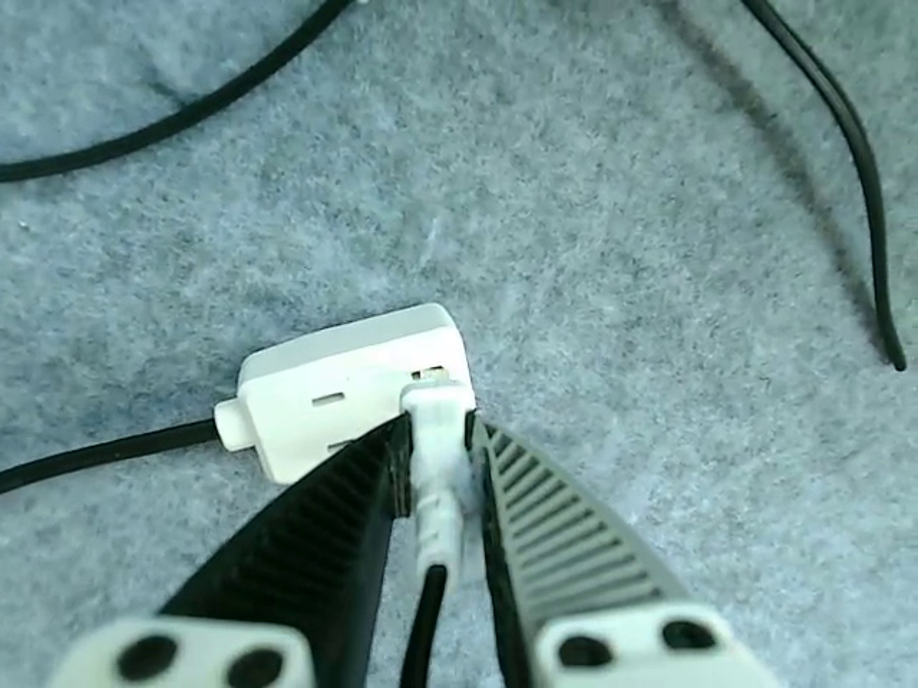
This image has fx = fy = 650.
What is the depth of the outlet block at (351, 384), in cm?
14.1
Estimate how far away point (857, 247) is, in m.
0.170
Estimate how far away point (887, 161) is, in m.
0.163
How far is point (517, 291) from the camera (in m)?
0.154
